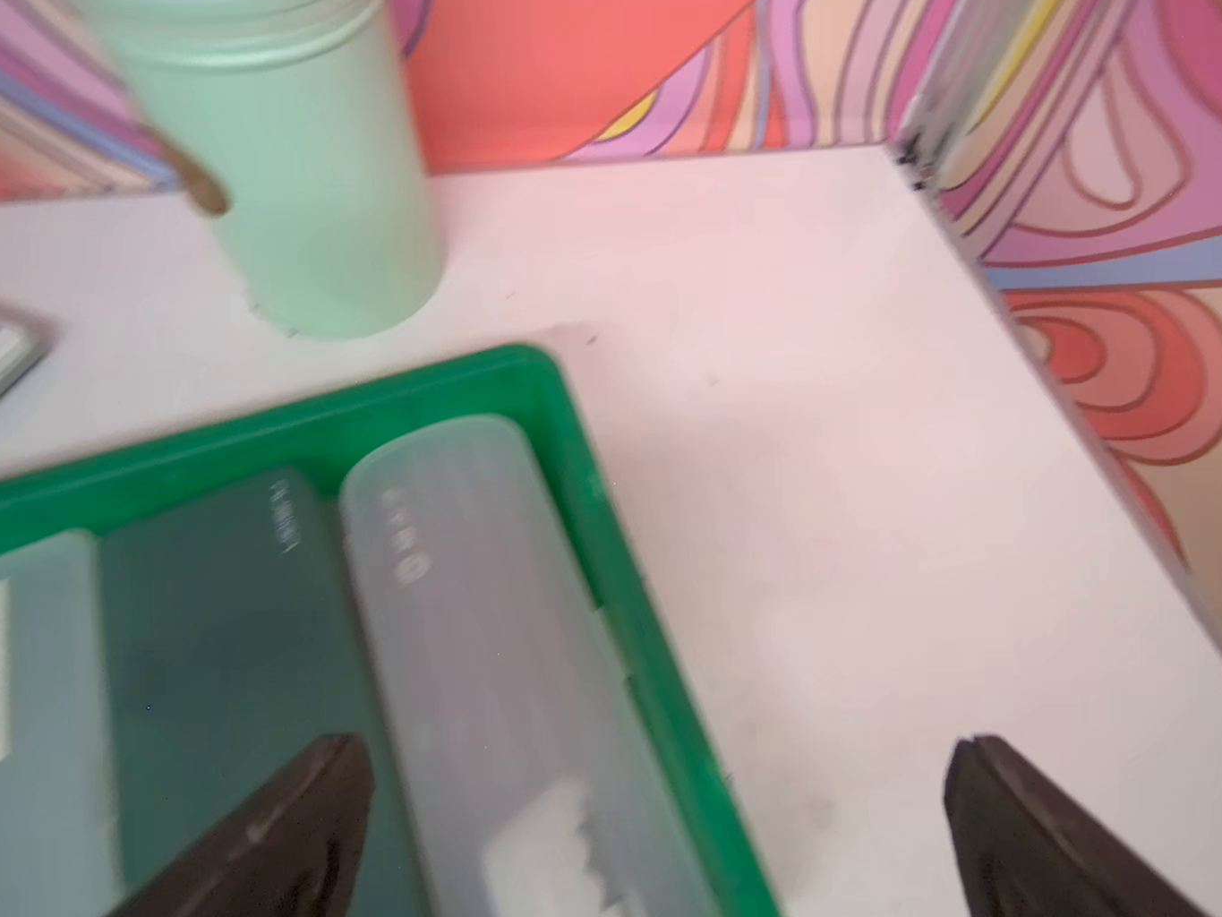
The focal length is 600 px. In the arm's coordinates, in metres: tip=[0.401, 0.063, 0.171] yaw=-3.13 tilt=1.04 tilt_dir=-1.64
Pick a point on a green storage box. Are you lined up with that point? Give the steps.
Green storage box: pixel (164, 476)
Going straight down, the gripper lands at: (631, 811)
Gap right in the image ≈ -0.188 m
Gap up in the image ≈ 0.103 m
Image right, in the arm's axes = (cos(yaw), sin(yaw)) = (cos(-3.13), sin(-3.13)) = (-1.000, -0.012)
Image up, in the arm's axes = (-sin(yaw), cos(yaw)) = (0.012, -1.000)
Move = gap right × image right + gap up × image up = -0.188 × (-1.000, -0.012) + 0.103 × (0.012, -1.000) = (0.189, -0.101) m
Target = tip + move = (0.401, 0.063) + (0.189, -0.101) = (0.590, -0.038) m
Length of the move = √(0.189² + (-0.101)²) = 0.214 m
Lined up (within 0.02 m)? 0.214 ≥ 0.02, so no
